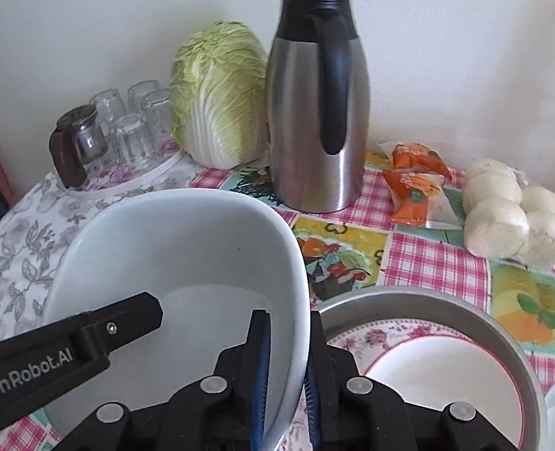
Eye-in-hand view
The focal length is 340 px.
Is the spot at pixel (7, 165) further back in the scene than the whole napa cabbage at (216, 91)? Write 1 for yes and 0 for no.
1
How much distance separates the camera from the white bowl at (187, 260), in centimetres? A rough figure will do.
16
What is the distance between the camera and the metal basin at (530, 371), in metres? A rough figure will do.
0.19
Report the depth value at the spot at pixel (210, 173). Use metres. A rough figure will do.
0.50
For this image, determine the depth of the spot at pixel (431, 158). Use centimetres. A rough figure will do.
43
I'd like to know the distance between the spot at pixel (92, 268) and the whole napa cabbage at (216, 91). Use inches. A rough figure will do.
12
